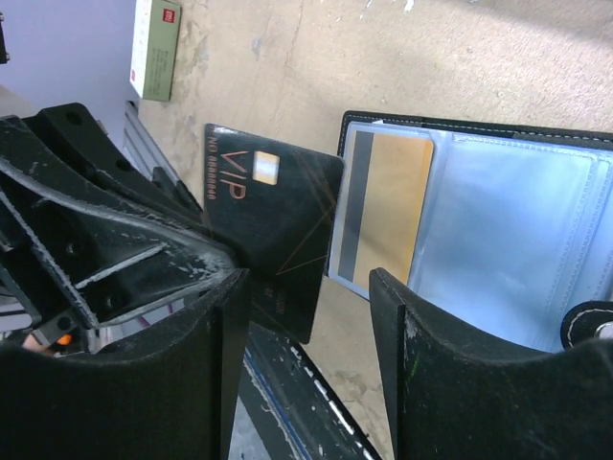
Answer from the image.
What's the camera's distance to the spot at (425,424), in centimeters? 7.7
Need to know if the spot at (136,47) is further from the camera than the spot at (349,180). Return a boolean. True
How far from the camera would you say the spot at (379,138) is, in centimeters? 19.4
Please give distance of the spot at (412,18) from the spot at (425,424). (in centimeters) 18.2
How far do you reckon the spot at (379,138) is from the spot at (349,180), in centimeters? 3.1
